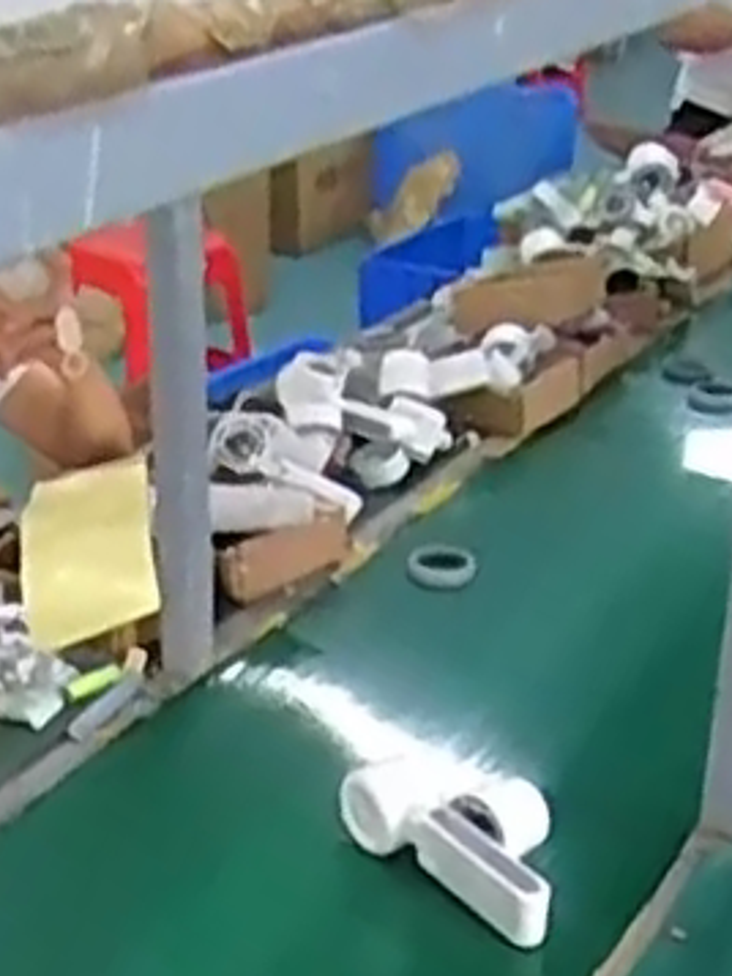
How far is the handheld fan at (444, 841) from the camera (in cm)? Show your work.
Endpoints: (341, 779), (550, 913)
Physical span ≈ 15.9 cm
Span in the image = √((550 - 341)² + (913 - 779)²) = 248 px
Focal length ≈ 1620 px
Depth = focal length · physical span / span in the image = 1620 · 15.9 / 248 = 103.9 cm
